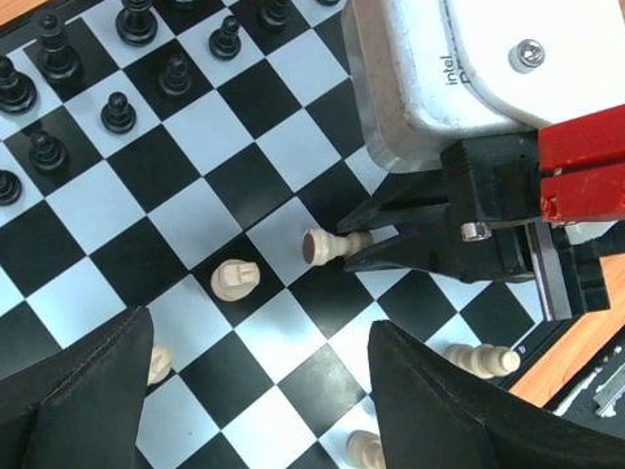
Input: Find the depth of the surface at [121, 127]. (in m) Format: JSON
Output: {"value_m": 0.246}
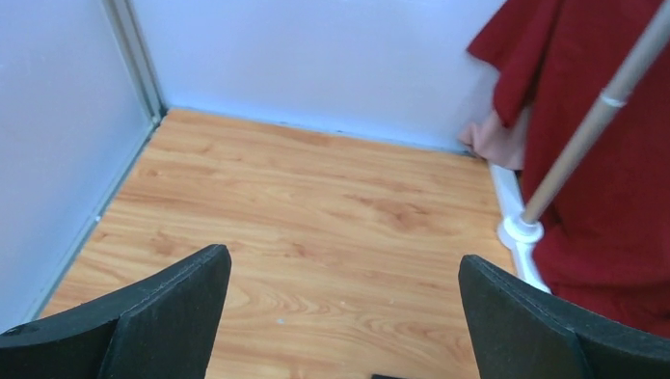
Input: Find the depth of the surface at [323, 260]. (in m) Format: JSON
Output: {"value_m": 0.571}
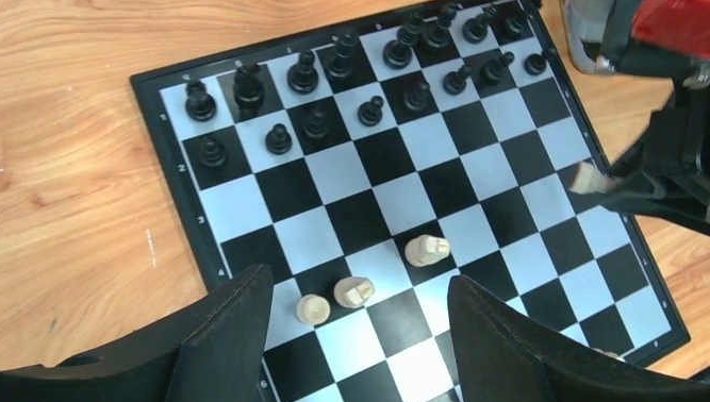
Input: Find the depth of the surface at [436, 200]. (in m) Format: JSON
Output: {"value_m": 0.286}
